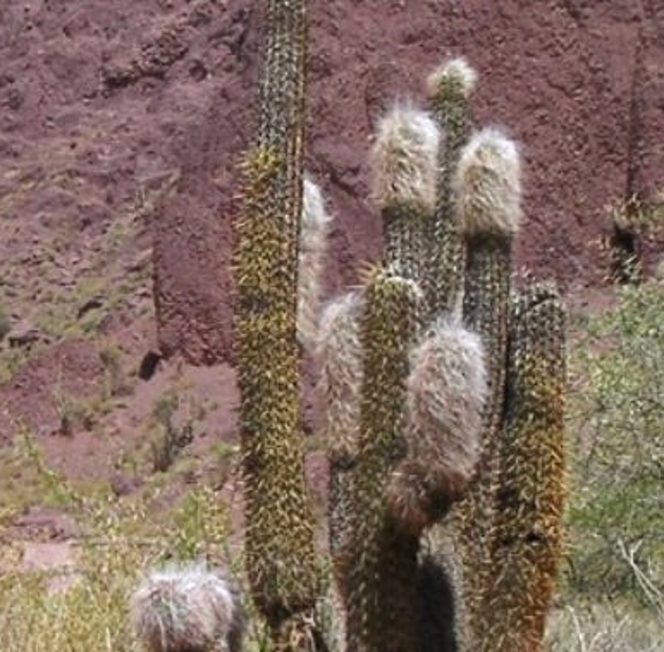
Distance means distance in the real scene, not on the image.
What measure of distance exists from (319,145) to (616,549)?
851 inches

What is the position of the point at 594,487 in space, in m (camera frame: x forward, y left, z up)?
(14.49, -2.01, -1.24)

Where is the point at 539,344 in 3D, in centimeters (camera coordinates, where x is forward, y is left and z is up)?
(693, -76, -7)

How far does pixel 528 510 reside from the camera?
6751 mm

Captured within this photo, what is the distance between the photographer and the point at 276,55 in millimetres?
7671

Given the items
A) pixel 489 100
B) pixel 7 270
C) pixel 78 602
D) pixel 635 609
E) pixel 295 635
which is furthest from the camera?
pixel 7 270

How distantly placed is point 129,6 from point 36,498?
104 feet

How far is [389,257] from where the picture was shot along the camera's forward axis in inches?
308

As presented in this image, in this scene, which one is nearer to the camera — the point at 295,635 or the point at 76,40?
the point at 295,635

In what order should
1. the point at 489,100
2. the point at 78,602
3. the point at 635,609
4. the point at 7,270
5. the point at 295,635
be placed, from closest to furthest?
the point at 295,635, the point at 78,602, the point at 635,609, the point at 489,100, the point at 7,270

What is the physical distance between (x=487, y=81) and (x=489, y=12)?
1.66 metres

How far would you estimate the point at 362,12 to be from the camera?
35.3 m

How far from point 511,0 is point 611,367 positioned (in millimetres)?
20922

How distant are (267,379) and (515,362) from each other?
3.12ft

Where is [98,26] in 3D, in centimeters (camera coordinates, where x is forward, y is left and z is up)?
(5809, 730, 939)

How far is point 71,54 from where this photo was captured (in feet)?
189

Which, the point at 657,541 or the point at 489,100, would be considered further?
the point at 489,100

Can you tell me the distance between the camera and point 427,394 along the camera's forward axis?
253 inches

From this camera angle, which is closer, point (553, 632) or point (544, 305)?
point (544, 305)

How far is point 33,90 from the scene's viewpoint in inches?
2252

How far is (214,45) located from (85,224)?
23.9 ft

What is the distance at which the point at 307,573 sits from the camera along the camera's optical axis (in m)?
7.02

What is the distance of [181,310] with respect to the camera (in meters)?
35.8
